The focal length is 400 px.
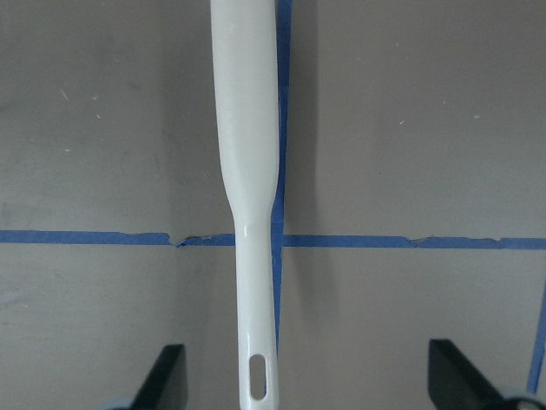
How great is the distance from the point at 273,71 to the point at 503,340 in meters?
0.301

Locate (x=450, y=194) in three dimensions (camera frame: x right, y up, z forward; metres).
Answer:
(0.141, 0.009, 0.320)

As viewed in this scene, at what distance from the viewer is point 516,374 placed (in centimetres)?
35.8

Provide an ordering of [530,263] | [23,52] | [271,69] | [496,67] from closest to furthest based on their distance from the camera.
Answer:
[271,69] < [23,52] < [496,67] < [530,263]

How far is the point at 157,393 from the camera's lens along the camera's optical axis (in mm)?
113

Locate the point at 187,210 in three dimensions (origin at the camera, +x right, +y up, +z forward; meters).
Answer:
(-0.066, -0.004, 0.309)

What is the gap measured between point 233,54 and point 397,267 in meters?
0.209

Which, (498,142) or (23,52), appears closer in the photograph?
(23,52)

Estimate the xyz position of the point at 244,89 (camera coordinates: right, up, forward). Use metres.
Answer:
(-0.018, 0.070, 0.247)

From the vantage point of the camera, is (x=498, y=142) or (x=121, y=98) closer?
(x=121, y=98)

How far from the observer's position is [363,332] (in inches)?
13.36

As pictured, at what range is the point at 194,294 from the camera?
0.323 metres

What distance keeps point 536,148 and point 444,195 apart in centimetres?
8.1

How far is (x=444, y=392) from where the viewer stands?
133 mm

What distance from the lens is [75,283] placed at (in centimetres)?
31.5

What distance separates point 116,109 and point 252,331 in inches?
7.20

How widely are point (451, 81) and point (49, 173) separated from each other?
1.006 ft

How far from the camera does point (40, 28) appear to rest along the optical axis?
0.277 metres

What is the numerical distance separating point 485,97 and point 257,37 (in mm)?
182

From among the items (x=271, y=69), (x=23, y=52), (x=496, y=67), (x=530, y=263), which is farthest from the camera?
(x=530, y=263)

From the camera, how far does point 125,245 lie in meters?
0.311

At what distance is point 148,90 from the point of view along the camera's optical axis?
0.290 meters
